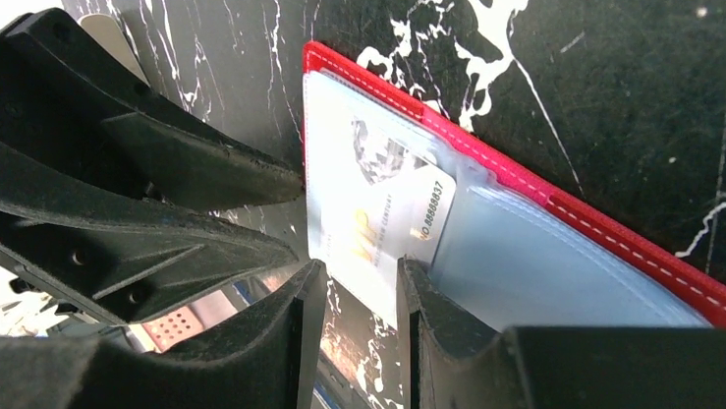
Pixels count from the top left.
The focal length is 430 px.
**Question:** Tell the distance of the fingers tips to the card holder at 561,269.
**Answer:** About 0.070m straight-line.

